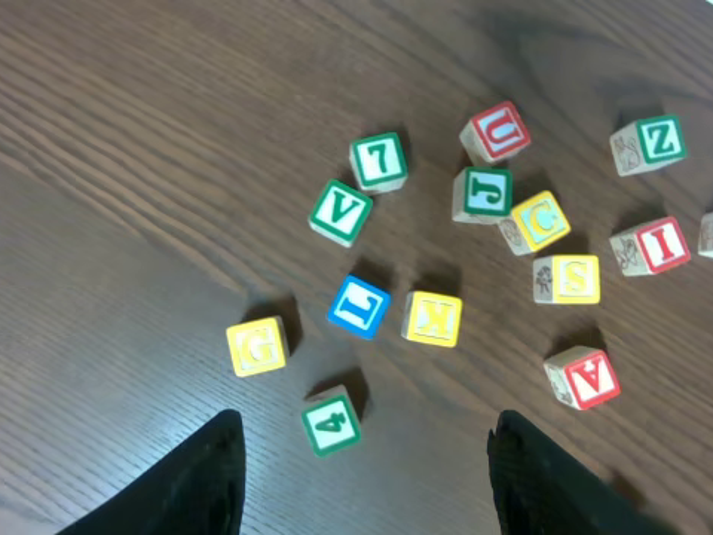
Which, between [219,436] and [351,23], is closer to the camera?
[219,436]

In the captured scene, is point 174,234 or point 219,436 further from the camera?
point 174,234

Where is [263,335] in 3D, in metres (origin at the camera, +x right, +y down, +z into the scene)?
(-0.055, 0.040, 0.287)

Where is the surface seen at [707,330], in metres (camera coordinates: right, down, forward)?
(0.245, 0.044, 0.329)

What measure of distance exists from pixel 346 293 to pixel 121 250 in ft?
0.501

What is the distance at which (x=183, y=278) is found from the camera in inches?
12.48

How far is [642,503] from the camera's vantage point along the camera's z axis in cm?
31.9

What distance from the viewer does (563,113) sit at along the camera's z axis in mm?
335

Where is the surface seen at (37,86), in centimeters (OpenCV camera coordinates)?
(-21.2, -12.0, 32.2)

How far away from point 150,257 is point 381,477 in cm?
20.8

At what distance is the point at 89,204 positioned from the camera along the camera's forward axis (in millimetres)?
318

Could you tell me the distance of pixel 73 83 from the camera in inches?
12.70

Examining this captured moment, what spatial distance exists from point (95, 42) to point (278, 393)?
10.44 inches

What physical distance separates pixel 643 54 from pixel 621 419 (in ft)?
0.850

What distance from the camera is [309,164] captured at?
32.6 centimetres

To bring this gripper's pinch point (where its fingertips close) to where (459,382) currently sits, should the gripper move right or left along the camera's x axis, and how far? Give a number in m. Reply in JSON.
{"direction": "right", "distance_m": 0.068}

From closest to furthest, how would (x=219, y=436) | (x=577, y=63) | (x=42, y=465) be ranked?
(x=219, y=436)
(x=42, y=465)
(x=577, y=63)

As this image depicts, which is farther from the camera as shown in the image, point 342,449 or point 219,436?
point 342,449

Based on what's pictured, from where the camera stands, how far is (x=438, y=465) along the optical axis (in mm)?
316

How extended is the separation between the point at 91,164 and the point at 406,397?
0.849 feet

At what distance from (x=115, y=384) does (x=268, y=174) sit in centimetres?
16.8

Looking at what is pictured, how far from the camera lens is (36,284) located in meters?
0.313

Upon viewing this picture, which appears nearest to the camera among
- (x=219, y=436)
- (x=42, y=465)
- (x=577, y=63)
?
(x=219, y=436)

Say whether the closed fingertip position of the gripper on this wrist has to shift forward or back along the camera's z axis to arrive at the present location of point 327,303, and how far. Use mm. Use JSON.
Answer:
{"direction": "forward", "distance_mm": 225}

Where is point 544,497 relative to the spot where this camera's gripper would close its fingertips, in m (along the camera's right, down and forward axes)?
(0.027, -0.001, -0.026)

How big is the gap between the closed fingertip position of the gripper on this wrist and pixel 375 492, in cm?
24.6

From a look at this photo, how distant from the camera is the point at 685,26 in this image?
34.3 centimetres
